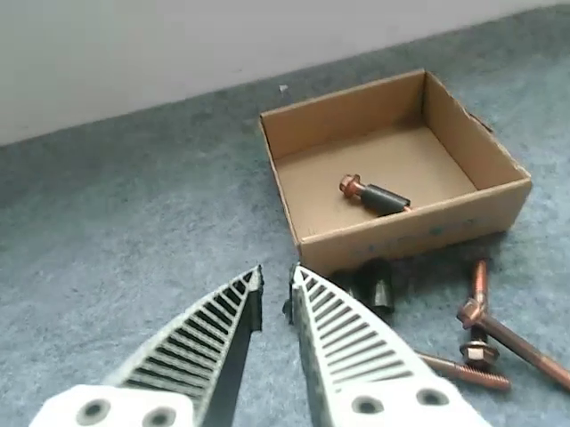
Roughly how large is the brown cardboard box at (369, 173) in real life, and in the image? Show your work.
Real span ≈ 16.8 cm
Edges: (281, 198), (495, 140)
Span in the image = √((495 - 281)² + (198 - 140)²) = 222 px
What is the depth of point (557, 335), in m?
0.238
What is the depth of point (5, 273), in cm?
34.7
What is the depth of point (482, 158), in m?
0.301
